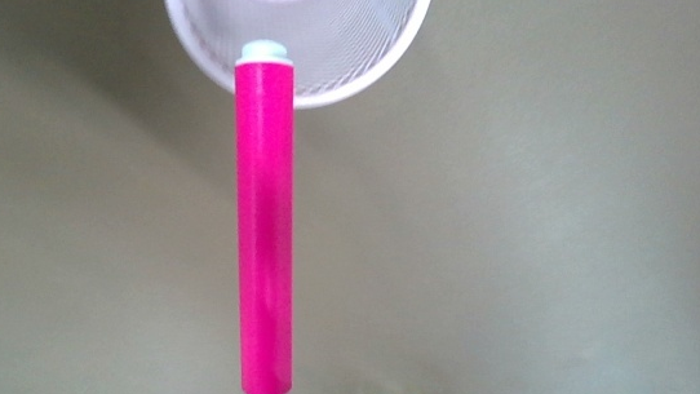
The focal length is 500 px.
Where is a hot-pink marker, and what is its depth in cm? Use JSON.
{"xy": [262, 69], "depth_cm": 11.7}
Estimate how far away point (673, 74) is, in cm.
32.0
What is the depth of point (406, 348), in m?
0.528
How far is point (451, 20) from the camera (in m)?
0.278
